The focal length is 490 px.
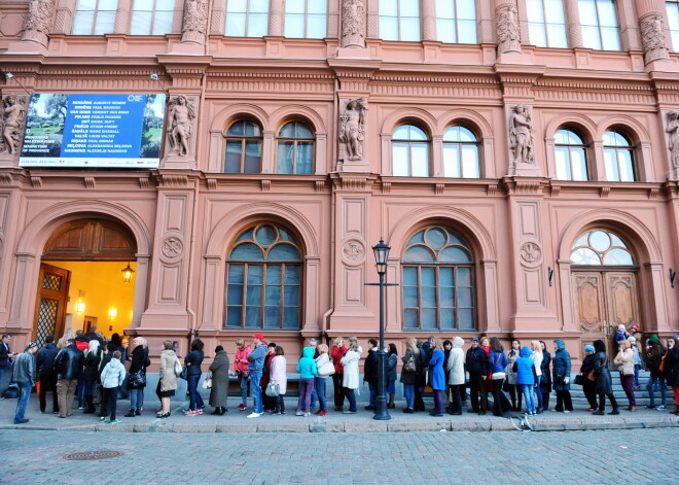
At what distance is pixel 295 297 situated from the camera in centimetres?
1559

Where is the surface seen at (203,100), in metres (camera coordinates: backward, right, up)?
(-16.36, -4.53, 4.72)

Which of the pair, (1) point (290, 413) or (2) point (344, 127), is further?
(2) point (344, 127)

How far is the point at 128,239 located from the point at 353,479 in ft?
39.4

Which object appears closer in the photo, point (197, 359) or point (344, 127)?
point (197, 359)

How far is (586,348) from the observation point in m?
11.9

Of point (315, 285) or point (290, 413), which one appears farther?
point (315, 285)

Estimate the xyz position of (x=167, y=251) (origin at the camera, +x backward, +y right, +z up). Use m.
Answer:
(-15.05, -5.27, -0.28)

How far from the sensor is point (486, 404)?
1173 centimetres

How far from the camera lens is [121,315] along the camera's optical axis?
22.9 meters

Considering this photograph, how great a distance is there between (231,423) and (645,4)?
19715mm

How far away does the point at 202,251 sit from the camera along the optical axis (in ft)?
50.5

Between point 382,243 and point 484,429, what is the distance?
15.4 ft

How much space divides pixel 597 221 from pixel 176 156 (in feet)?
45.9

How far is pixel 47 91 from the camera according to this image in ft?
54.0

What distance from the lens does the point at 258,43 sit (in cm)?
1714

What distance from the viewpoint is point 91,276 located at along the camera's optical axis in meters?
19.8

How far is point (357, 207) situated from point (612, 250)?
8.79 metres

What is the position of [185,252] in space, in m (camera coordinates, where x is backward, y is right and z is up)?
(-15.02, -4.69, -0.31)

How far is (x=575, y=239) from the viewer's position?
53.9 ft

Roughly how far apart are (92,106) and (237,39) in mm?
5340
